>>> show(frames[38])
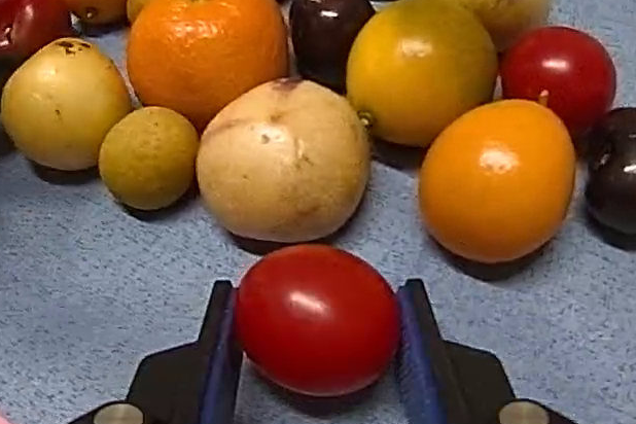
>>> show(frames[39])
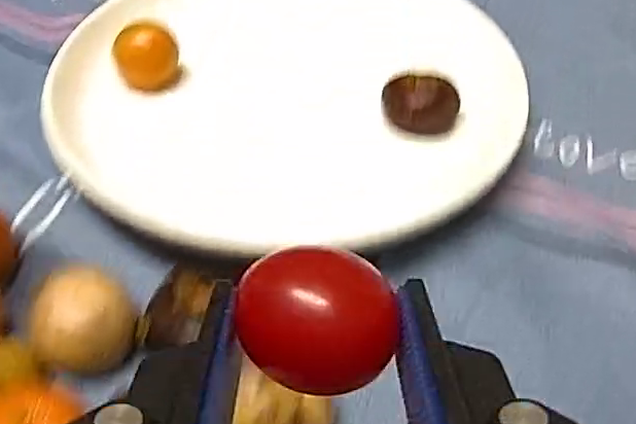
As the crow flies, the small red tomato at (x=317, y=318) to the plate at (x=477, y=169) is 8 inches.
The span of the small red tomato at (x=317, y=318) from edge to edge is 1 inch.
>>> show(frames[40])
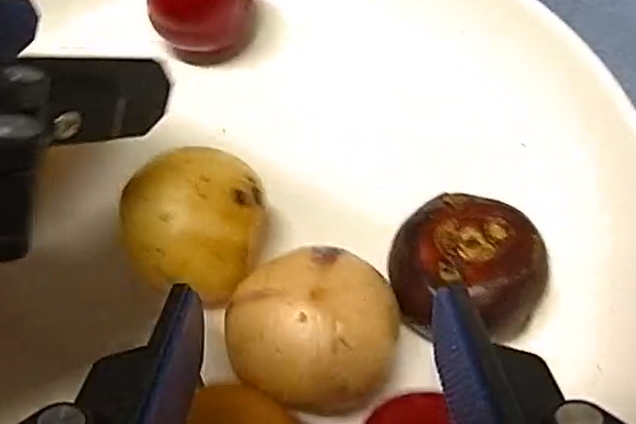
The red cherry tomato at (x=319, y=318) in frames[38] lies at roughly 4 inches from the camera.
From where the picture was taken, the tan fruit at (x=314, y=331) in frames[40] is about 5 inches away.
